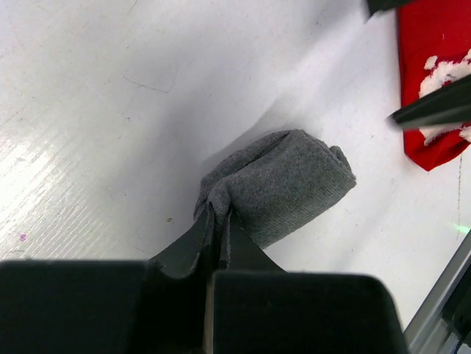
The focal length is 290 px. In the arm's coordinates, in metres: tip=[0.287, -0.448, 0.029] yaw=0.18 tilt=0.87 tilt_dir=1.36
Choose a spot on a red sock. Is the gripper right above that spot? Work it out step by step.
Red sock: pixel (434, 26)
Where the gripper would land: (211, 206)
Error right in the image ≈ 0.159 m
Error up in the image ≈ 0.120 m
Image right, in the arm's axes = (cos(yaw), sin(yaw)) = (cos(0.18), sin(0.18)) = (0.984, 0.179)
Image up, in the arm's axes = (-sin(yaw), cos(yaw)) = (-0.179, 0.984)
Move = error right × image right + error up × image up = 0.159 × (0.984, 0.179) + 0.120 × (-0.179, 0.984) = (0.135, 0.147) m
New position = tip + move = (0.287, -0.448) + (0.135, 0.147) = (0.422, -0.301) m
Distance to move = √(0.135² + 0.147²) = 0.200 m
Lined up (within 0.02 m)? 0.200 ≥ 0.02, so no
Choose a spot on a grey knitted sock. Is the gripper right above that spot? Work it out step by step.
Grey knitted sock: pixel (282, 181)
Where the gripper would land: (211, 206)
Error right in the image ≈ 0.021 m
Error up in the image ≈ 0.017 m
Image right, in the arm's axes = (cos(yaw), sin(yaw)) = (cos(0.18), sin(0.18)) = (0.984, 0.179)
Image up, in the arm's axes = (-sin(yaw), cos(yaw)) = (-0.179, 0.984)
Move = error right × image right + error up × image up = 0.021 × (0.984, 0.179) + 0.017 × (-0.179, 0.984) = (0.018, 0.020) m
New position = tip + move = (0.287, -0.448) + (0.018, 0.020) = (0.305, -0.428) m
Distance to move = √(0.018² + 0.020²) = 0.027 m
Lined up (within 0.02 m)? 0.027 ≥ 0.02, so no
